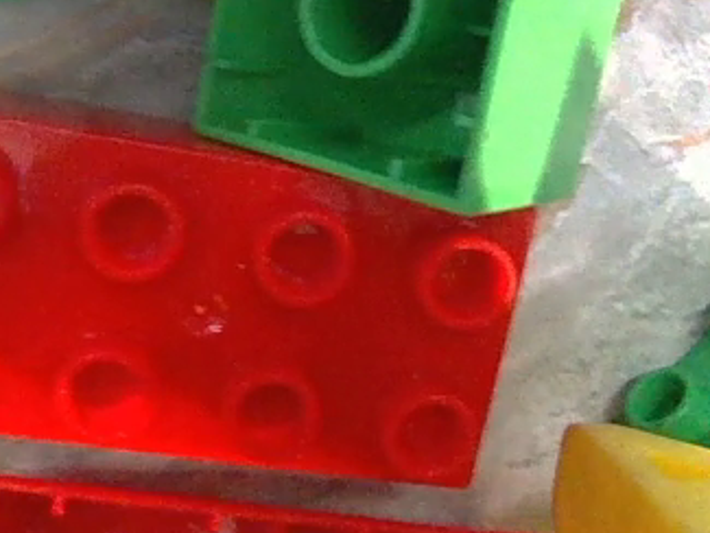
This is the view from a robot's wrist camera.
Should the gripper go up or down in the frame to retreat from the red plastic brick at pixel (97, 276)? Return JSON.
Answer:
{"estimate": "down"}
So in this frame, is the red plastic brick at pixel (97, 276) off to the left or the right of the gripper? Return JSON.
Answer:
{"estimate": "left"}
